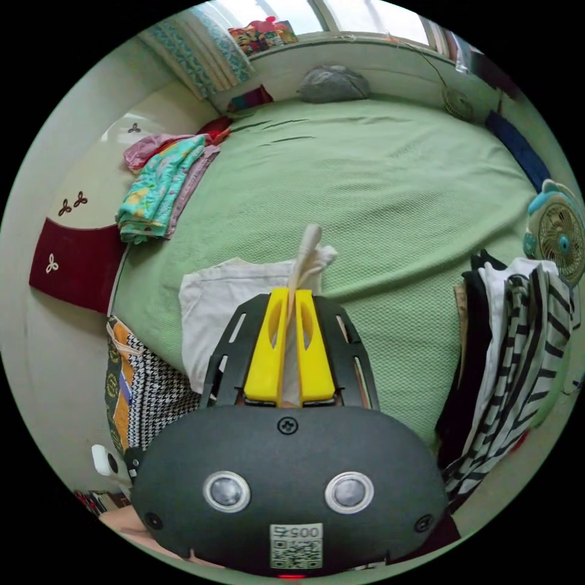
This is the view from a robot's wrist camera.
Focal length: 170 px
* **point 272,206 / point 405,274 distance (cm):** 34
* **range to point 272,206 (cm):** 39
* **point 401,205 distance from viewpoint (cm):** 30
